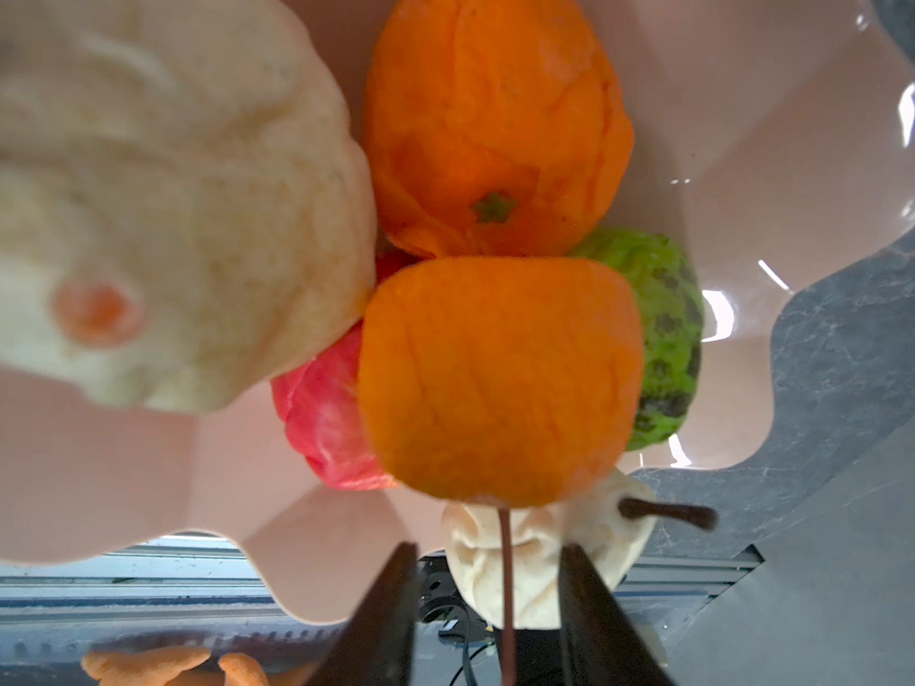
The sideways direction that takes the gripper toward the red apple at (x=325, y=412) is left.
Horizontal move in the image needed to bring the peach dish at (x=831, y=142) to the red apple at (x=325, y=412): left.
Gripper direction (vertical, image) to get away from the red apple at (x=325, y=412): down.
